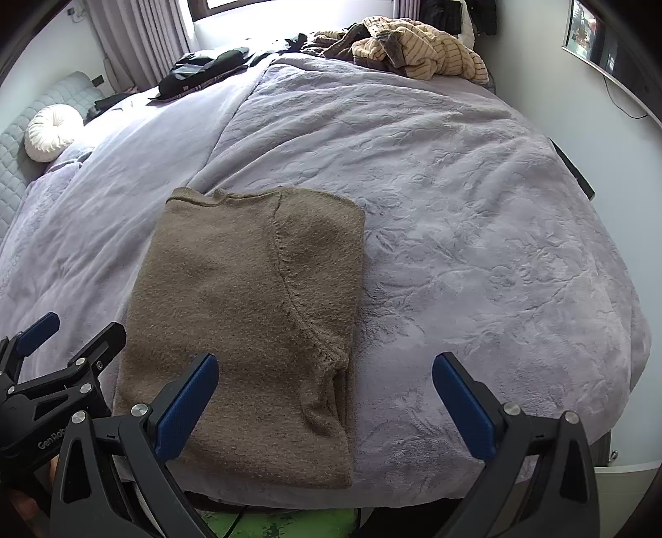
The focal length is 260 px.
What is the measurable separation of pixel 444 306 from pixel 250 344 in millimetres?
167

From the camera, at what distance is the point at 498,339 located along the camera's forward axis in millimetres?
181

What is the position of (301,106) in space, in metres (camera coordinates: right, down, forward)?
(-0.045, -0.344, 0.413)

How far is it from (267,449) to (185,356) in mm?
92

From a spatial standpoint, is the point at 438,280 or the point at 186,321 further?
the point at 438,280

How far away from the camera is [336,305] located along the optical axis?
0.589ft

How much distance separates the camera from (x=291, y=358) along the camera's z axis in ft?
0.56

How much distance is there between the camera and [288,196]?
9.96 inches

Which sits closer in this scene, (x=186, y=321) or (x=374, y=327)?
(x=186, y=321)

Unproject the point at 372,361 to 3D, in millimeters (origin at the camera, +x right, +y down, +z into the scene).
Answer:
(38, 62, 193)

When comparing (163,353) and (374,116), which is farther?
(374,116)

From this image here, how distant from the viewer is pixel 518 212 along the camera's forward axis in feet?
0.84

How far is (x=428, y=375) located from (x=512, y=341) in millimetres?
88

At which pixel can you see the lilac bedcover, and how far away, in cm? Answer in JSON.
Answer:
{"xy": [455, 207], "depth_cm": 28.0}

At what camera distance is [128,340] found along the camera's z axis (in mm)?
166

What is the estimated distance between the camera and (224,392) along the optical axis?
0.527ft

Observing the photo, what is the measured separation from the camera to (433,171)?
320 millimetres

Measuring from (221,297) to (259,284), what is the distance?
0.03 metres
